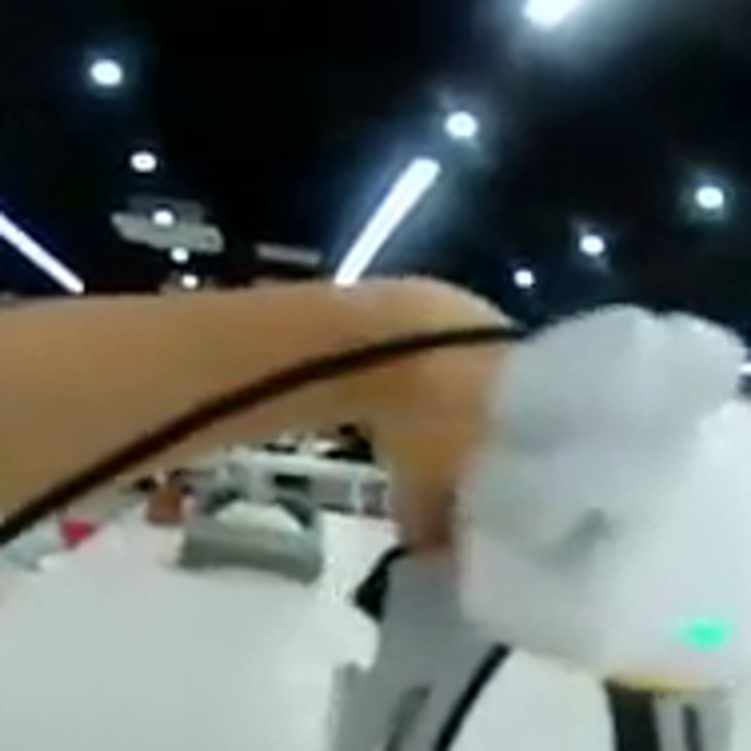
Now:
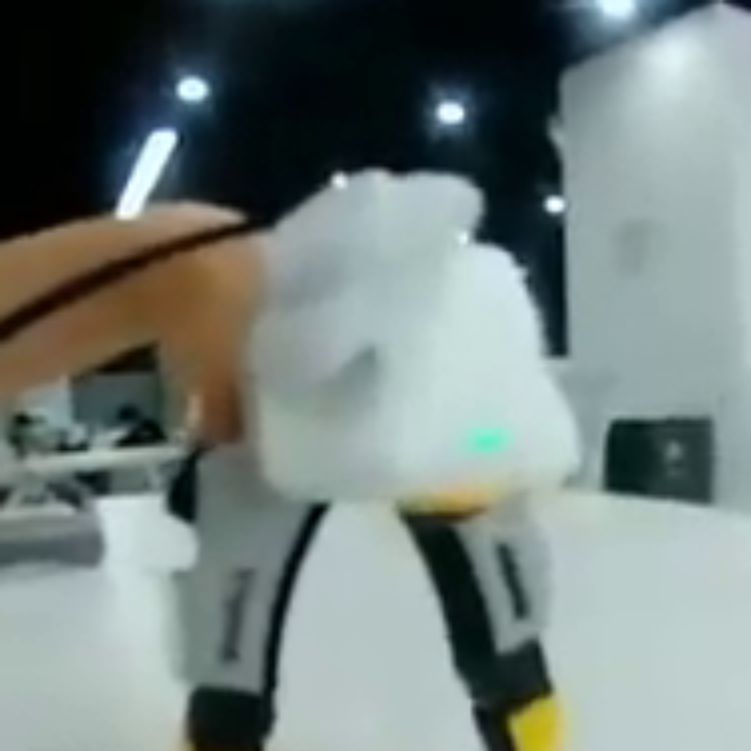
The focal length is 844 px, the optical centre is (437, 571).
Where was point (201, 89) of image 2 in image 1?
[470, 127]
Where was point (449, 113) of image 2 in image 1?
[708, 198]
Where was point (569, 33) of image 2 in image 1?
out of view
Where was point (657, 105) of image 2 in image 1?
out of view
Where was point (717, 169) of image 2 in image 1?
out of view
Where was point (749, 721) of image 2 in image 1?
out of view
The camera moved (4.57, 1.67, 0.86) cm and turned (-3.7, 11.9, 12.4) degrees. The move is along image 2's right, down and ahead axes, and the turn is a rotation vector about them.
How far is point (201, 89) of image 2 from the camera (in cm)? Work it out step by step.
Match in image 1: (470, 127)
Lens distortion: too large to triangulate
Depth by eye ≈ 337.1 cm
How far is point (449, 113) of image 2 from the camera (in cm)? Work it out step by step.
Match in image 1: (708, 198)
Lens distortion: too large to triangulate
Depth by eye ≈ 382.0 cm
